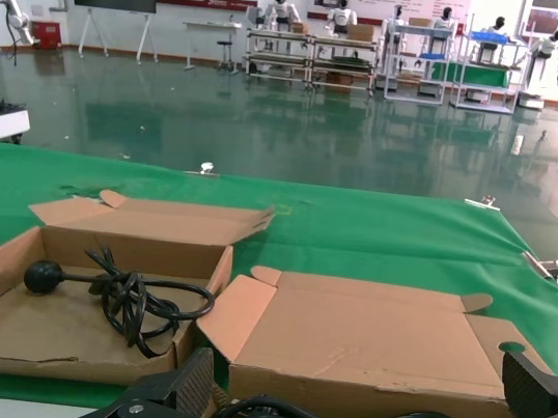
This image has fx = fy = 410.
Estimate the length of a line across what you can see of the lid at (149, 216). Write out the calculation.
True size ≈ 31.1 cm
Edge pixels: (39, 204), (262, 229)
Size in pixels = √((262 − 39)² + (229 − 204)²) = 224 px
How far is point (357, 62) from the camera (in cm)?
639.8
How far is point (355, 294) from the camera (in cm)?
50.4
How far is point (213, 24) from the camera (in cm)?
650.8
